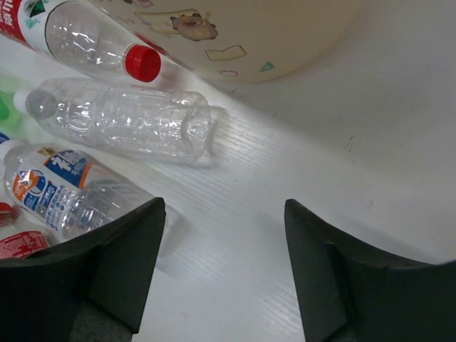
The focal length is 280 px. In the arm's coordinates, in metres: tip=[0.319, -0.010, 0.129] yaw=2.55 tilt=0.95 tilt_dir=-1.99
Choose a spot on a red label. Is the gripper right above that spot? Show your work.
Red label: pixel (24, 244)
Going straight down, the gripper lands at: (259, 197)
Offset right in the picture ≈ -0.244 m
Offset up in the picture ≈ -0.051 m
Picture right, in the arm's axes = (cos(yaw), sin(yaw)) = (cos(2.55), sin(2.55)) = (-0.830, 0.558)
Picture up, in the arm's axes = (-sin(yaw), cos(yaw)) = (-0.558, -0.830)
Move = offset right × picture right + offset up × picture up = -0.244 × (-0.830, 0.558) + (-0.051) × (-0.558, -0.830) = (0.231, -0.094) m
New position = tip + move = (0.319, -0.010) + (0.231, -0.094) = (0.550, -0.104) m
Distance to move = √(0.231² + (-0.094)²) = 0.249 m
Lined up (within 0.02 m)? 0.249 ≥ 0.02, so no
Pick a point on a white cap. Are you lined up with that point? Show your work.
White cap: pixel (21, 95)
Going straight down, the gripper lands at: (259, 197)
Offset right in the picture ≈ -0.249 m
Offset up in the picture ≈ 0.106 m
Picture right, in the arm's axes = (cos(yaw), sin(yaw)) = (cos(2.55), sin(2.55)) = (-0.830, 0.558)
Picture up, in the arm's axes = (-sin(yaw), cos(yaw)) = (-0.558, -0.830)
Move = offset right × picture right + offset up × picture up = -0.249 × (-0.830, 0.558) + 0.106 × (-0.558, -0.830) = (0.148, -0.227) m
New position = tip + move = (0.319, -0.010) + (0.148, -0.227) = (0.467, -0.237) m
Distance to move = √(0.148² + (-0.227)²) = 0.271 m
Lined up (within 0.02 m)? 0.271 ≥ 0.02, so no
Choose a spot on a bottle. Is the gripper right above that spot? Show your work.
Bottle: pixel (119, 119)
Going straight down, the gripper lands at: (259, 197)
Offset right in the picture ≈ -0.135 m
Offset up in the picture ≈ 0.076 m
Picture right, in the arm's axes = (cos(yaw), sin(yaw)) = (cos(2.55), sin(2.55)) = (-0.830, 0.558)
Picture up, in the arm's axes = (-sin(yaw), cos(yaw)) = (-0.558, -0.830)
Move = offset right × picture right + offset up × picture up = -0.135 × (-0.830, 0.558) + 0.076 × (-0.558, -0.830) = (0.070, -0.138) m
New position = tip + move = (0.319, -0.010) + (0.070, -0.138) = (0.389, -0.148) m
Distance to move = √(0.070² + (-0.138)²) = 0.155 m
Lined up (within 0.02 m)? 0.155 ≥ 0.02, so no
